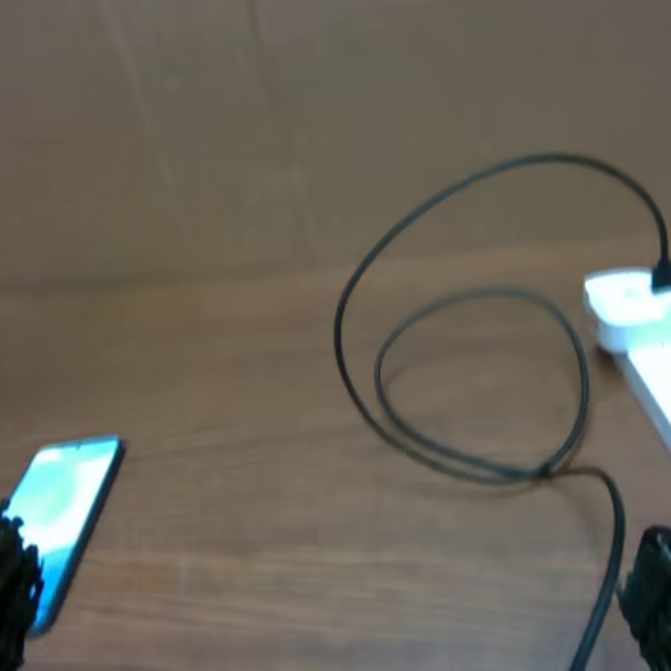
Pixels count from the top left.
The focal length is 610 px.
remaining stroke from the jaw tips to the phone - 28.1 cm
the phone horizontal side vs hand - left
